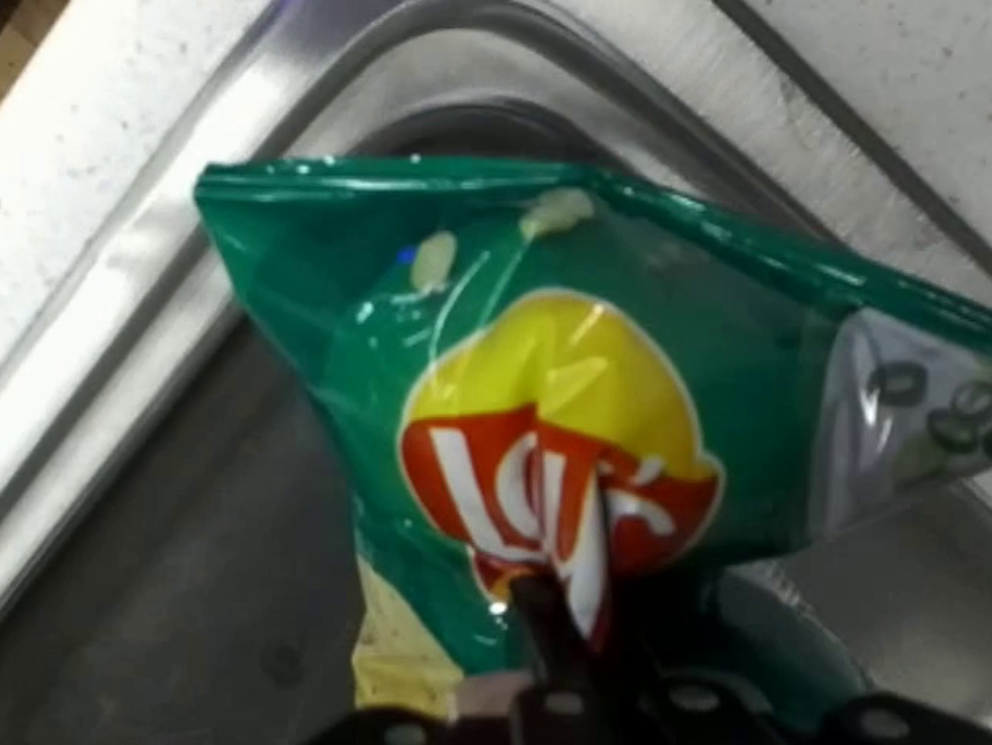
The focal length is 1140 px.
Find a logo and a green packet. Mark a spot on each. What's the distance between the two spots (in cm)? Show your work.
Logo: at (558, 466), depth ≈ 14.1 cm
Green packet: at (635, 388), depth ≈ 13.9 cm
Gap across the image ≈ 1.3 cm
Depth gap = 14.1 - 13.9 = 0.2 cm
Total distance = √(gap across the image² + depth gap²) = √(1.3² + 0.2²) = 1.3 cm
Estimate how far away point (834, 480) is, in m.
0.145
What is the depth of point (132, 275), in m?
0.319
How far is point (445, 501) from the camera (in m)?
0.153
